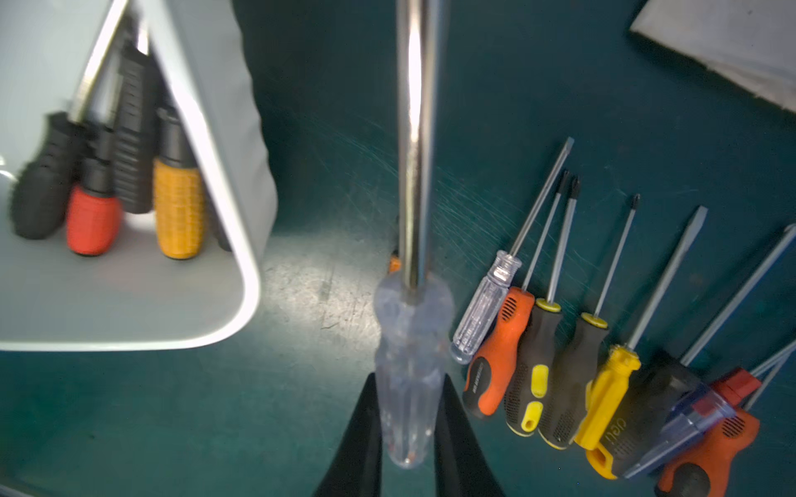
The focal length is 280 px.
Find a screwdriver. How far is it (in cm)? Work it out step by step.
Position in the image: (526, 392)
Edges: (517, 434), (575, 176)
Apparent size = √((575 − 517)² + (434 − 176)²) = 264 px
True size ≈ 15.4 cm
Distance from the camera = focal length × true size / apparent size = 280 × 15.4 / 264 = 16.3 cm
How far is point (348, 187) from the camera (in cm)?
17.3
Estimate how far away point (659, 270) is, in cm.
17.5
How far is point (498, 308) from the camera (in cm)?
17.2
